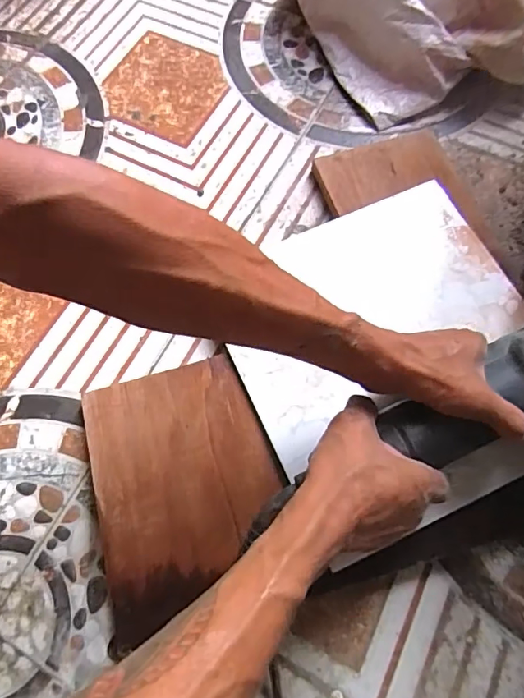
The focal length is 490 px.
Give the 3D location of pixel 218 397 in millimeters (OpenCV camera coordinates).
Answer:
(-42, 43, 466)

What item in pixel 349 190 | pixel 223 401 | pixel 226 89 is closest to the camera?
pixel 223 401

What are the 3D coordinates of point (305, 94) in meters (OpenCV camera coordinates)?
(0.056, -0.330, 0.617)

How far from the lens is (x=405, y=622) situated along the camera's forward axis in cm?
42.7

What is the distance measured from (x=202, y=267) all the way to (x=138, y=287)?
36 mm

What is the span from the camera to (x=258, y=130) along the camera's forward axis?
0.601m

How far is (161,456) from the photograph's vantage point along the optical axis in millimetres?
448

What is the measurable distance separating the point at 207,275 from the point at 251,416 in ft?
0.721

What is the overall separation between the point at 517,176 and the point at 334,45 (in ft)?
0.927

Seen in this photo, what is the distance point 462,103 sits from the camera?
24.06 inches

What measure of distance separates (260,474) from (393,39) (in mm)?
521

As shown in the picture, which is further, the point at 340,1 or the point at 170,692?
the point at 340,1

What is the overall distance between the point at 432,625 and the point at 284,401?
0.708 feet

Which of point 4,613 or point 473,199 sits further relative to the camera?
point 473,199

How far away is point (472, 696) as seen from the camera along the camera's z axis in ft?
1.344

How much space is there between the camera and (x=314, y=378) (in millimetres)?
467

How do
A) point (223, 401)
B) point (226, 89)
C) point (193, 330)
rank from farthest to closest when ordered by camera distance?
point (226, 89) > point (223, 401) > point (193, 330)

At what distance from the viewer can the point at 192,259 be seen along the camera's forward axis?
0.856ft

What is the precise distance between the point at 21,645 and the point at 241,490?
0.218m

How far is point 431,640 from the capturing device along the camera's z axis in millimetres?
422

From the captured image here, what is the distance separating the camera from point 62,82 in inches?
24.56

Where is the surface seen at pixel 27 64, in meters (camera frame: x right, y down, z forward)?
(-0.316, -0.384, 0.627)

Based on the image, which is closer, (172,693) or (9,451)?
(172,693)
